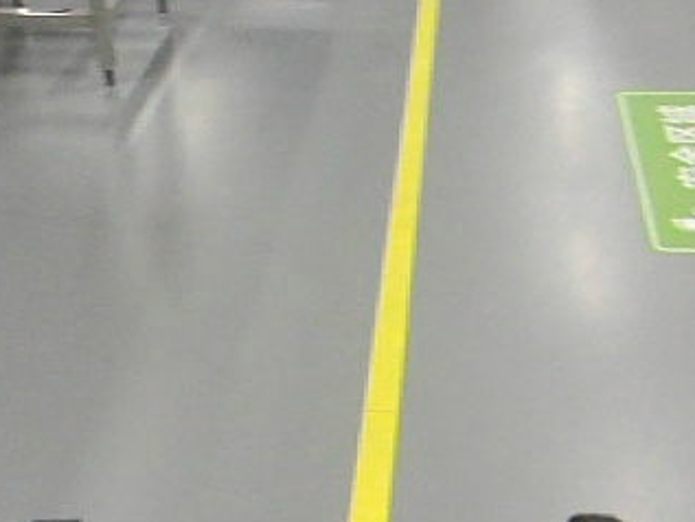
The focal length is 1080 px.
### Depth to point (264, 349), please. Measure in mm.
About 1888 mm.

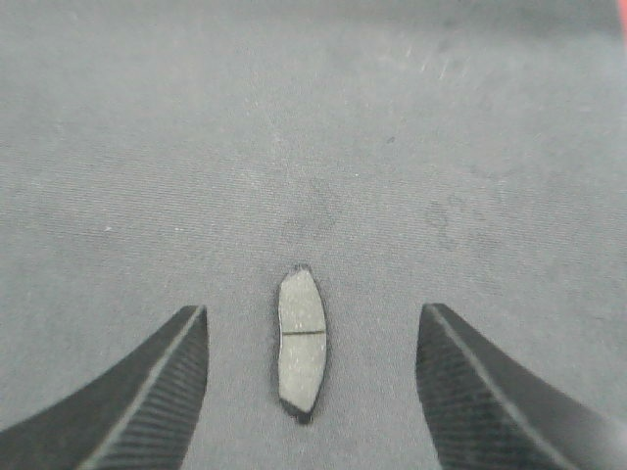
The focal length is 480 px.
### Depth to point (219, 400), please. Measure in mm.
About 343 mm.

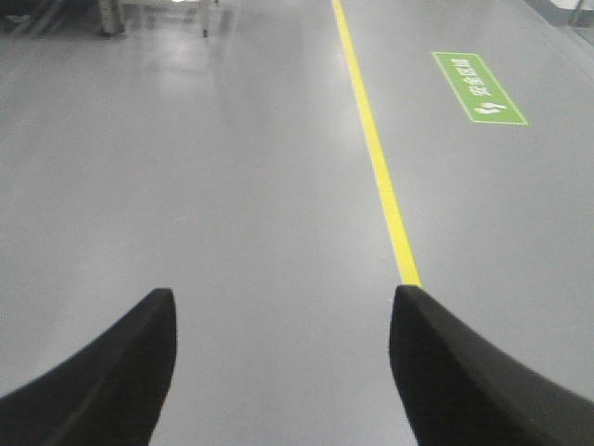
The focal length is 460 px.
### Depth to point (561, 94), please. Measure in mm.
About 2426 mm.

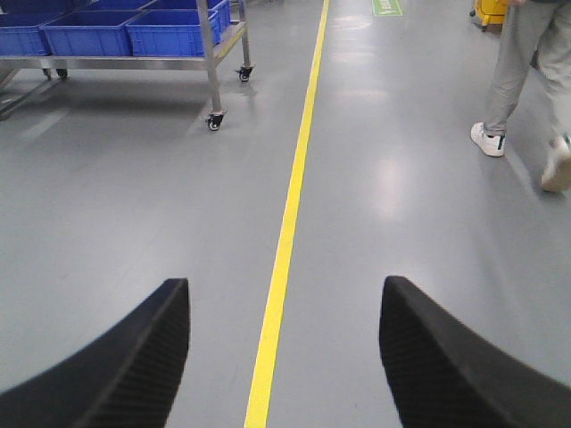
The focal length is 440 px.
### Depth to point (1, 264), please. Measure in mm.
About 1678 mm.

